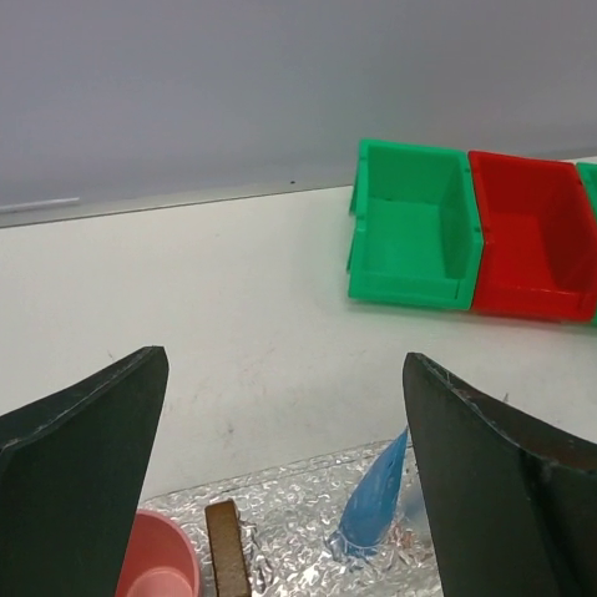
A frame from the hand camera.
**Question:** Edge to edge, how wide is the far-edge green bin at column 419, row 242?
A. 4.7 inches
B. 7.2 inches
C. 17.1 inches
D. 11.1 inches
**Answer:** A

